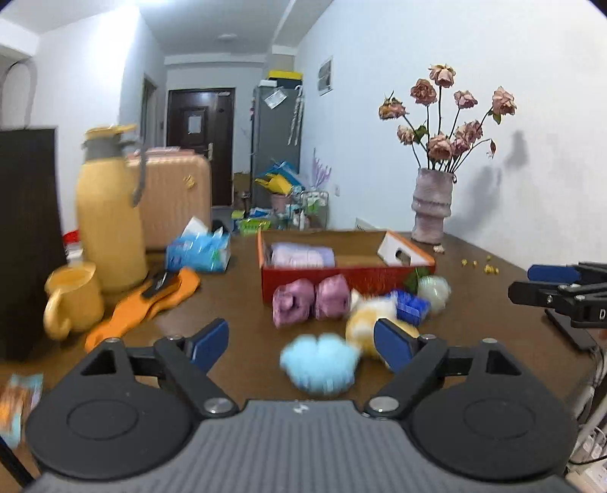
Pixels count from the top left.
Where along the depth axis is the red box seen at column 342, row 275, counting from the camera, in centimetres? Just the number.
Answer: 46.1
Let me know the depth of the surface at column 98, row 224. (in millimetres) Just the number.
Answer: 407
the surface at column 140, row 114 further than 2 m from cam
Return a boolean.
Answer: true
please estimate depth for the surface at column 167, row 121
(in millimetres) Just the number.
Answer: 3993
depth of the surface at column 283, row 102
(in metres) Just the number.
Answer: 2.883
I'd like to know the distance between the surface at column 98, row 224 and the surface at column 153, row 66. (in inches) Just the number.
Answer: 152.0
